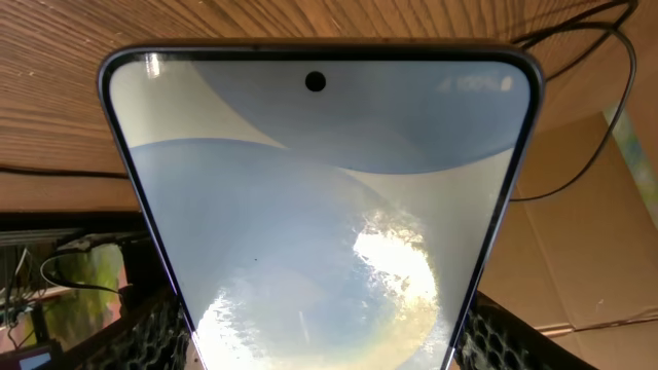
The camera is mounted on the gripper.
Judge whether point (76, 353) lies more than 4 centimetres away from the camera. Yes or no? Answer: Yes
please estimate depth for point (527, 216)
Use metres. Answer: That's 0.782 metres.
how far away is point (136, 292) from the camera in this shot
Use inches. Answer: Depth: 16.7 inches.
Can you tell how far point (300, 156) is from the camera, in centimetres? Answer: 6.8 centimetres from the camera.
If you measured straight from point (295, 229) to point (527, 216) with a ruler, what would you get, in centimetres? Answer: My estimate is 85.2 centimetres.
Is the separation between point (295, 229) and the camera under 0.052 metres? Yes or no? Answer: No
